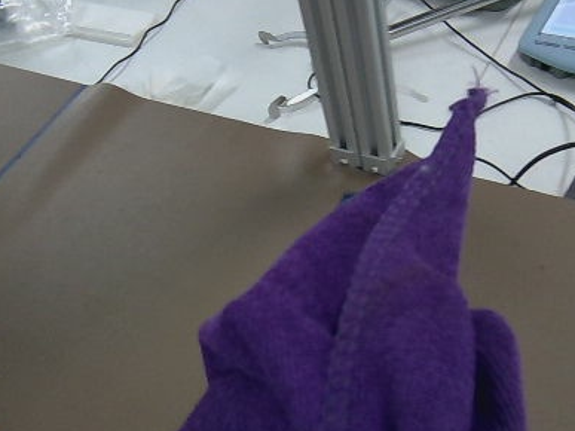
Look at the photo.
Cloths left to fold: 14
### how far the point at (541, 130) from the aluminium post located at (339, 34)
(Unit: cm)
34.8 cm.

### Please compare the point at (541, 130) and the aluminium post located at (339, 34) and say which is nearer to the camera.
The aluminium post located at (339, 34).

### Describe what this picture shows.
A bunched purple cloth is in front of a brown-covered surface, with a metal post, wrenches, black cables and part of a device on a white surface behind it.

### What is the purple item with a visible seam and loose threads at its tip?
It is a piece of purple cloth.

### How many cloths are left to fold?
There are 14 cloths left to fold.

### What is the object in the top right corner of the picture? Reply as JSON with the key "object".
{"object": "a device with a screen"}

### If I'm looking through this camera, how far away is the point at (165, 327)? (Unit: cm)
59.9 cm.

